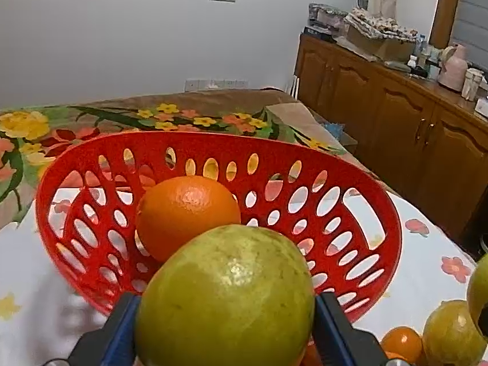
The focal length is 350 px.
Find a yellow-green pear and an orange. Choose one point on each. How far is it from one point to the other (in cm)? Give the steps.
Yellow-green pear: pixel (223, 318), depth ≈ 8.8 cm
Orange: pixel (187, 210), depth ≈ 25.7 cm
Offset in the image plane ≈ 3.9 cm
Depth offset = 25.7 − 8.8 = 16.9 cm
Total distance = √(offset in the image plane² + depth offset²) = √(3.9² + 16.9²) = 17.3 cm
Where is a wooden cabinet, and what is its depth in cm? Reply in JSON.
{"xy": [434, 130], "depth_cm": 134.0}
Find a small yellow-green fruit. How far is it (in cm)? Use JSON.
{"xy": [452, 337], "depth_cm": 21.3}
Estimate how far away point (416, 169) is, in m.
1.479
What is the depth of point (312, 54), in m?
2.074
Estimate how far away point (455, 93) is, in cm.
141.9
